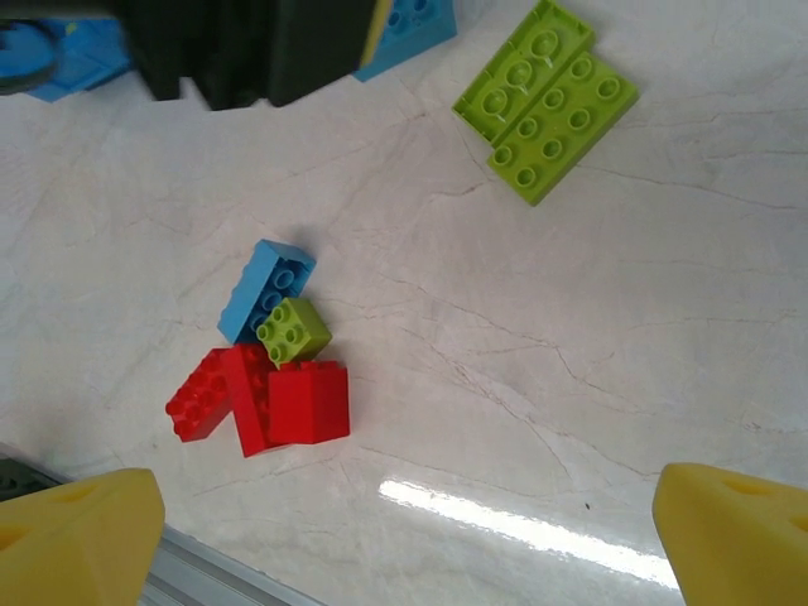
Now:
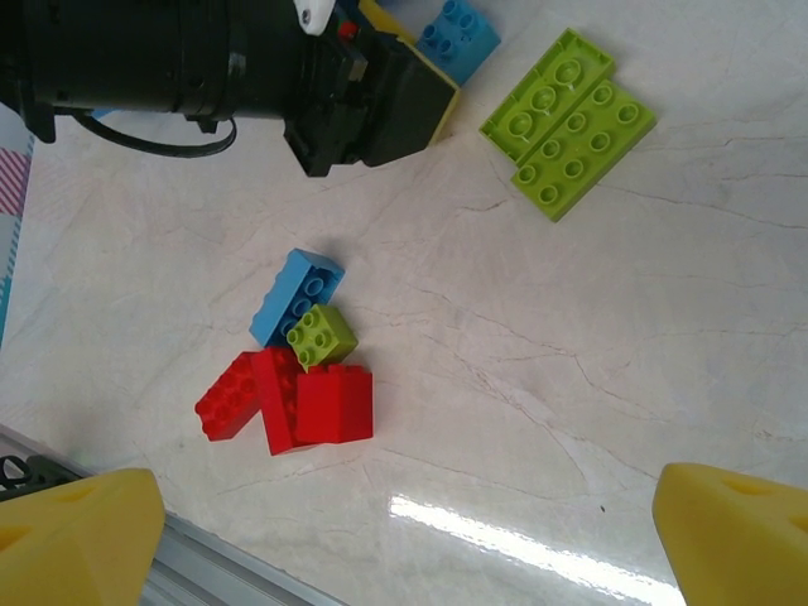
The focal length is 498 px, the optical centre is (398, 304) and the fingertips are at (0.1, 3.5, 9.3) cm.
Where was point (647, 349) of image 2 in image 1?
[631, 339]
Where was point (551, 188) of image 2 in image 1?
[528, 170]
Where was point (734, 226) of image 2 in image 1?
[721, 208]
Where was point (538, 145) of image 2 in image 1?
[514, 124]
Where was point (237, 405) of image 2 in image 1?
[209, 405]
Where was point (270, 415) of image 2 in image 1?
[242, 415]
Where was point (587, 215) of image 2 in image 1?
[567, 198]
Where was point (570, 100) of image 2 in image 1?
[547, 74]
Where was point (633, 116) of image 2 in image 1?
[613, 91]
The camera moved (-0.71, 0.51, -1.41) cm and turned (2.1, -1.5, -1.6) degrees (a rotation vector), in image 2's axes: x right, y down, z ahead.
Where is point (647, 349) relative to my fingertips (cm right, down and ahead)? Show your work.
Same point in image 1: (631, 339)
Lens distortion: small
With the camera's turn undone = (631, 339) rotated by (-2.1, 1.5, 1.6) degrees = (647, 365)
Parallax in y = 365 - 349 = 16 px
Pixels from centre = 365 - 304 = 61 px
Depth = (focal length * move down - pixels from centre * move ahead) / parallax = (498 * 0.51 - 61 * (-1.41)) / 16 = (253.98 - (-86.01)) / 16 = 339.99 / 16 = 21.2 cm
Right of the camera = (x - centre x) * depth / focal length = (647 - 398) * 21.2 / 498 = 10.6 cm
Down from the camera = (y - centre y) * depth / focal length = (349 - 304) * 21.2 / 498 = 1.9 cm
Offset = (right, down, depth) - fingertips = (10.6, 1.9, 21.2) - (0.1, 3.5, 9.3) = (10.5, -1.6, 11.9) cm
Between the fingers? no
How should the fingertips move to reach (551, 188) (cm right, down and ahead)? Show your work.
Same point in image 1: (528, 170)
Lens distortion: small
With the camera's turn undone = (528, 170) rotated by (-2.1, 1.5, 1.6) degrees = (544, 192)
Parallax in x = 544 - 551 = -7 px, too small to triangulate
Estimated depth ≈ 24.0 cm
Right of the camera = (x - centre x) * depth / focal length = (551 - 398) * 24.0 / 498 = 7.4 cm
Down from the camera = (y - centre y) * depth / focal length = (188 - 304) * 24.0 / 498 = -5.6 cm
Offset = (right, down, depth) - fingertips = (7.4, -5.6, 24.0) - (0.1, 3.5, 9.3) = (7.3, -9.1, 14.7) cm
Between the fingers? no
